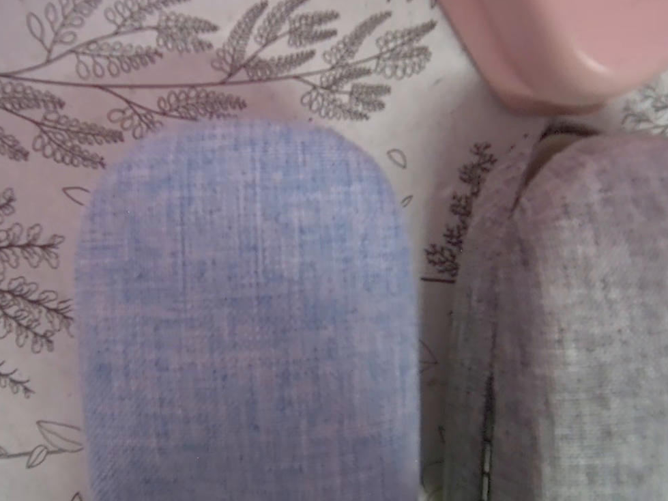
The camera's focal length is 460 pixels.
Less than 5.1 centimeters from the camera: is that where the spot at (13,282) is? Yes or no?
No
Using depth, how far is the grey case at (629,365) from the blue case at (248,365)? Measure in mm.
65 millimeters
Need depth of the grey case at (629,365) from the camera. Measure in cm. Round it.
9 centimeters
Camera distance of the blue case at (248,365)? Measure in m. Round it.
0.07 meters
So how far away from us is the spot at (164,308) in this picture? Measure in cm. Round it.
7 centimeters
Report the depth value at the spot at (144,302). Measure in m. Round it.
0.07 meters
